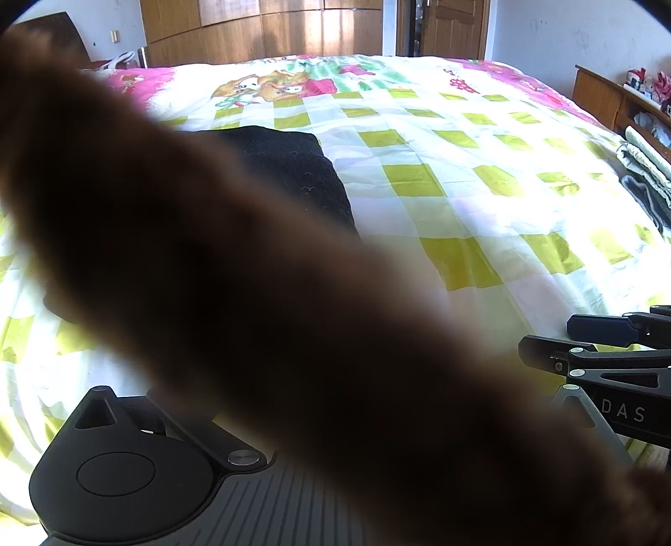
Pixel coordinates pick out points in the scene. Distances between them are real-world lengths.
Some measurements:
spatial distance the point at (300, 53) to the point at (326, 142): 80.0 inches
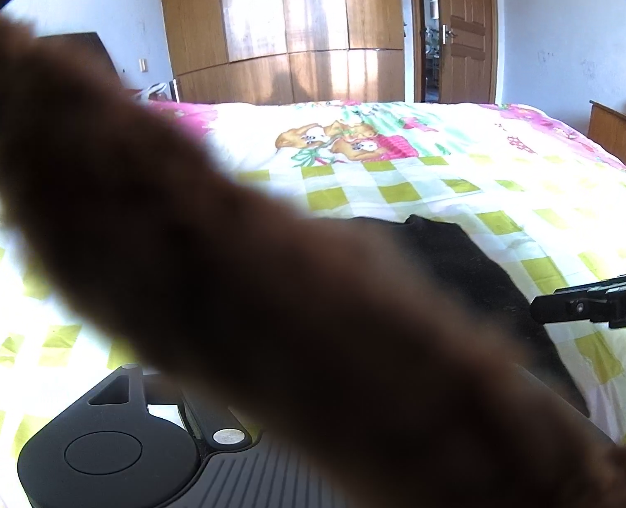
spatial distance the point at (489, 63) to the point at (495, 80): 8.1 inches
